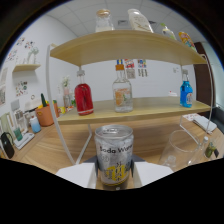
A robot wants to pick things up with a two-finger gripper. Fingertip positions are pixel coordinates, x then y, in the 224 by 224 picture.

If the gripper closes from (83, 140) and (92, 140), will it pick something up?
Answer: Yes

